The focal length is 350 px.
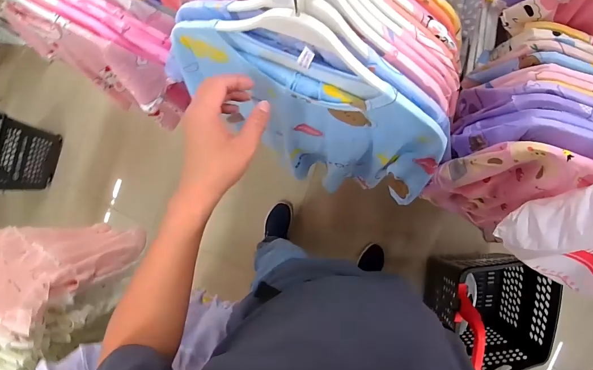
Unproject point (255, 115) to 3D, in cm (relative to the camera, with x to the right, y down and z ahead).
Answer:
(-4.2, -7.3, 36.2)

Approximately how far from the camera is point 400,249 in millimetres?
1390

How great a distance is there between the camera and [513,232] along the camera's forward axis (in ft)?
1.511

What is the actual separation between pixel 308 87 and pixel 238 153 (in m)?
0.170

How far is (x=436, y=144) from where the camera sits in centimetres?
42.9

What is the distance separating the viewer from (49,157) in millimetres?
1423

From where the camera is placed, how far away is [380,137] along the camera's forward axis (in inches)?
19.71

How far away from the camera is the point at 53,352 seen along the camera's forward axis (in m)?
0.611

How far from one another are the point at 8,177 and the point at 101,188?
19.42 inches

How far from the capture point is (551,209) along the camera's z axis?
16.20 inches

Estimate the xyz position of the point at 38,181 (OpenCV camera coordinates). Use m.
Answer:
(-1.275, -0.021, 1.391)

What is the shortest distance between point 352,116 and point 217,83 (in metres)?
0.202

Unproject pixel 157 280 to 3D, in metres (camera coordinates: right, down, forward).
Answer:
(-0.137, 0.096, 0.320)

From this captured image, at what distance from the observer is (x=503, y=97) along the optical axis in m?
0.439

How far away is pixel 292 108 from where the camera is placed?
520 millimetres

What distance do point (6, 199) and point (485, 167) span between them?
2.134 m
